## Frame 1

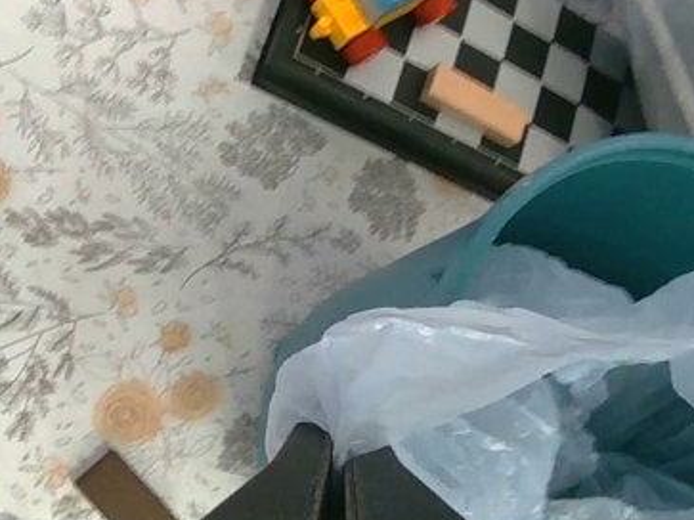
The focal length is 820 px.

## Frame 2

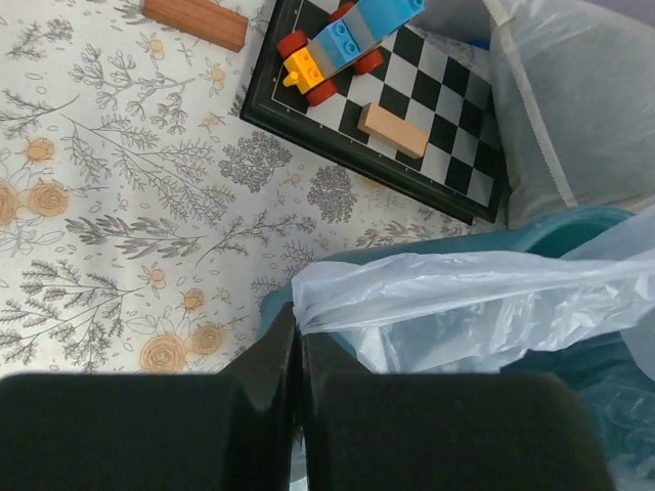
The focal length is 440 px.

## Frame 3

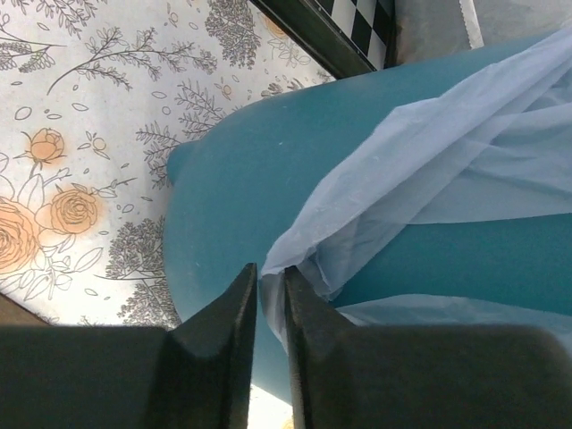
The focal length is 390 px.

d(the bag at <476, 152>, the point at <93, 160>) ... 8.3 inches
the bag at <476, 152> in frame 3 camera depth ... 4.4 inches
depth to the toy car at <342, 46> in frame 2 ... 14.0 inches
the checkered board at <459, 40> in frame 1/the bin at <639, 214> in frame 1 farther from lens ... the checkered board
